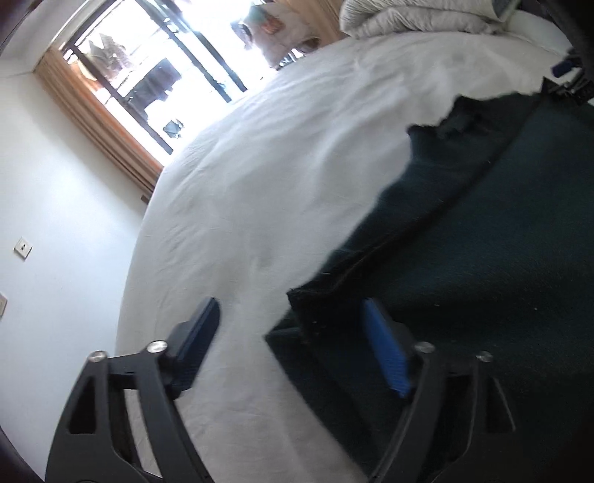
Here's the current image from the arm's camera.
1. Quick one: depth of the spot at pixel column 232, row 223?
~0.282 m
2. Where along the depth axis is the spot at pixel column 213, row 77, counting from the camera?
~1.850 m
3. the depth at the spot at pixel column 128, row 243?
~1.396 m
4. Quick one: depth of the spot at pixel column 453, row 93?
~0.219 m
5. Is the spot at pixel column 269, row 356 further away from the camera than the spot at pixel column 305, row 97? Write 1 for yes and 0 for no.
0
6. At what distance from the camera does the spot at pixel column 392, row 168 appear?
~0.200 m
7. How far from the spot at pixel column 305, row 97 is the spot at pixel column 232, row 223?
~0.397 m
